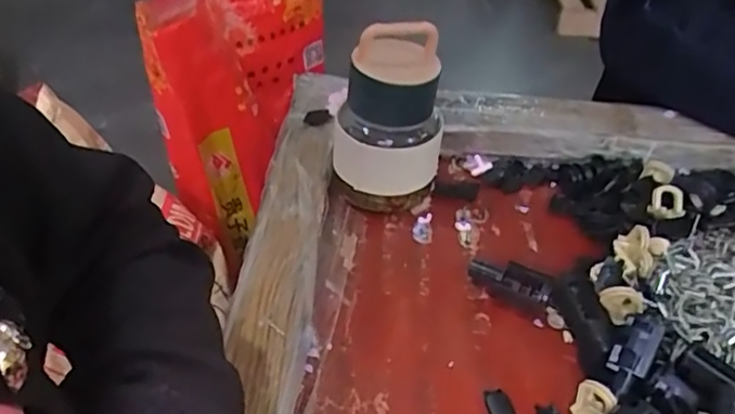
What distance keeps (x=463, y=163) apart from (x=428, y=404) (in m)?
0.236

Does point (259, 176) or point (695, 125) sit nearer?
point (695, 125)

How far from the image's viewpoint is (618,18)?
1.805 ft

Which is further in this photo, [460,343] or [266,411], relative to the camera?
[460,343]

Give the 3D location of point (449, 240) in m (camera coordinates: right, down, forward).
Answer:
(0.060, 0.024, 0.463)

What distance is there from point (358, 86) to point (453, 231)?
0.129 meters

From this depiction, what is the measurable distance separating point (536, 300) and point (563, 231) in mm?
96

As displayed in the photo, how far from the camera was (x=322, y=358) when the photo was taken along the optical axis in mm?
370

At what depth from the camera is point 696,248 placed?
433 mm

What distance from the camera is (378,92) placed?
421mm

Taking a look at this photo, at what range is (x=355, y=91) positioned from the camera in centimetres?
43.4

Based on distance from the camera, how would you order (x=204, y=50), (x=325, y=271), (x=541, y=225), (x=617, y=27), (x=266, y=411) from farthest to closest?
(x=204, y=50) → (x=617, y=27) → (x=541, y=225) → (x=325, y=271) → (x=266, y=411)

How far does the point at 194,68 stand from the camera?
2.881 ft

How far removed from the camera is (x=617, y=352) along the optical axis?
13.94 inches

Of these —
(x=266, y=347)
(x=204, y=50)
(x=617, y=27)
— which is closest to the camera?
(x=266, y=347)

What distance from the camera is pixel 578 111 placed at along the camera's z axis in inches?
21.71

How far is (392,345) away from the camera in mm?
381

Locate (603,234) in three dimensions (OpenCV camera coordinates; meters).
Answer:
(0.170, 0.020, 0.459)

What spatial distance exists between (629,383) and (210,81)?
0.733 metres

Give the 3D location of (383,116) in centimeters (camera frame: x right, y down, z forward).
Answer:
(1.1, -6.1, 42.7)

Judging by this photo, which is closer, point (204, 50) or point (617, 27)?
point (617, 27)

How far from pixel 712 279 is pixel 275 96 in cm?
84.6

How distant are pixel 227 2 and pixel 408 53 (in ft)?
2.196
